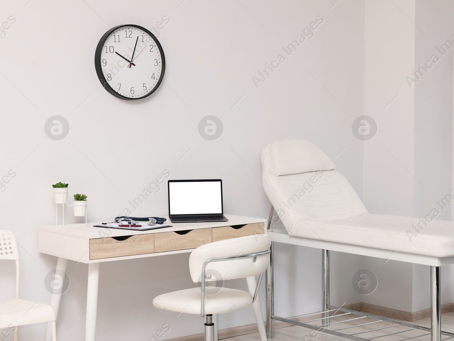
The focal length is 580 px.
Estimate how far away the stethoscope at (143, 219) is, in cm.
302.0
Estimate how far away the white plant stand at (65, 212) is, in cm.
296.5
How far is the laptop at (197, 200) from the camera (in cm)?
332.8
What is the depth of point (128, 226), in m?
2.857
